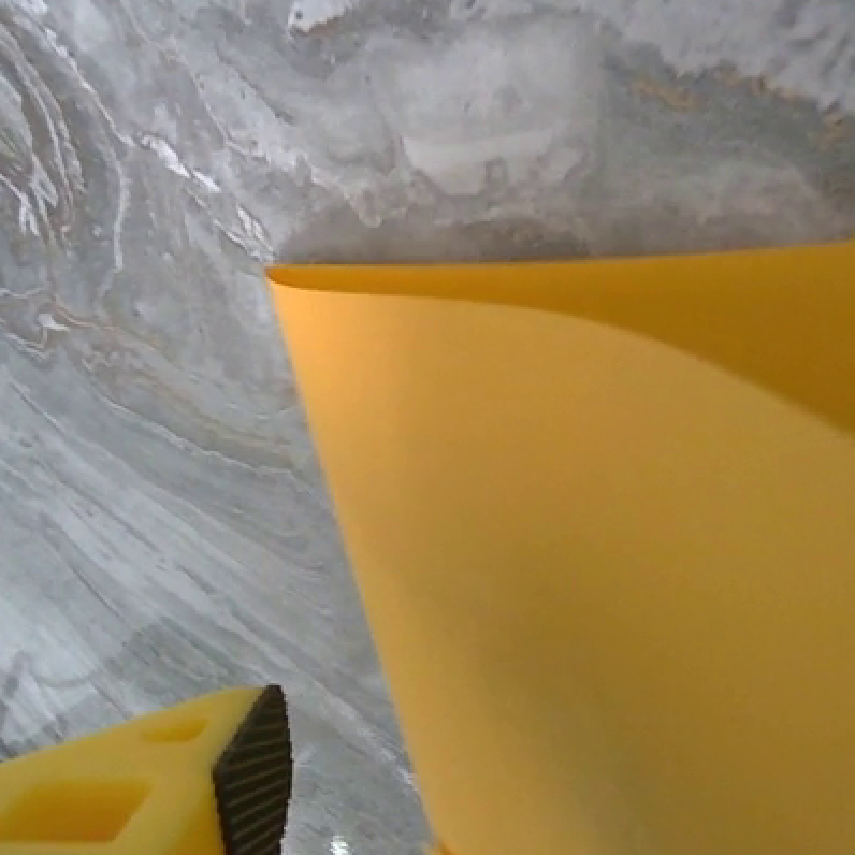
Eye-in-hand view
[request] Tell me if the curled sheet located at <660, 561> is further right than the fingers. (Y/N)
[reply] Y.
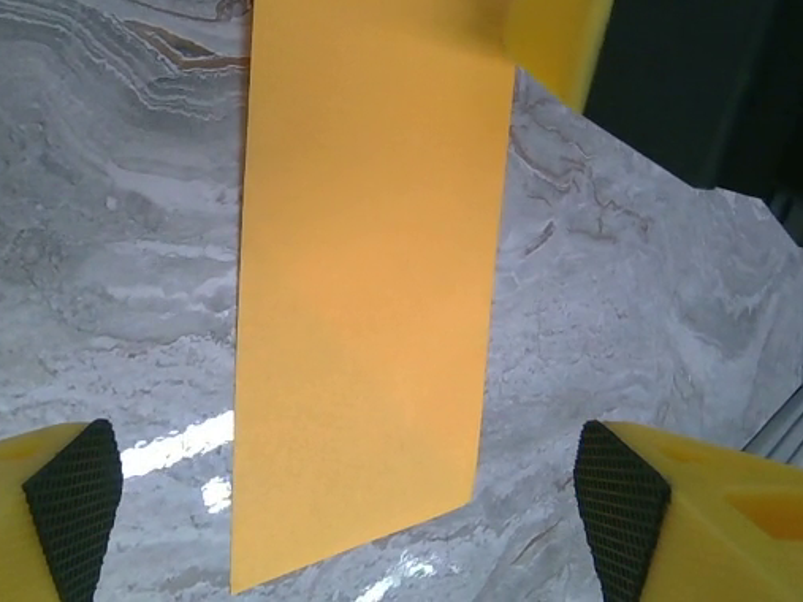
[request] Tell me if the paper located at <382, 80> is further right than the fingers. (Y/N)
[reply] Y.
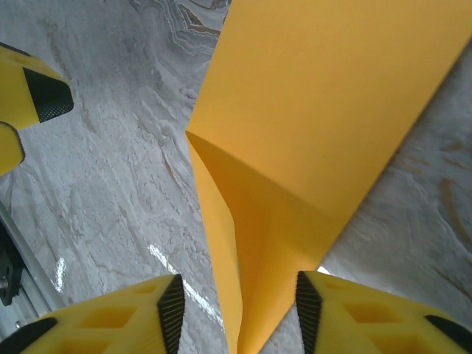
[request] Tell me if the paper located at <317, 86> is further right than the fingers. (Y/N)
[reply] Y.
